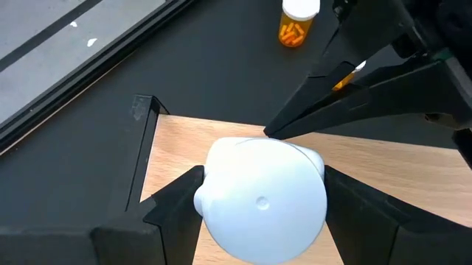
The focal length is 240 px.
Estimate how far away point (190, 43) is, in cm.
35.3
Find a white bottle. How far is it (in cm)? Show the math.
Location: (259, 199)
Edges: (203, 183), (324, 218)
Span in the image = √((324 − 203)² + (218 − 183)²) = 126 px
Real span ≈ 3.8 cm
Depth = focal length × real span ÷ span in the image = 240 × 3.8 ÷ 126 = 7.2 cm
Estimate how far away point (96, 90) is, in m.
0.339
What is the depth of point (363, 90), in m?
0.102
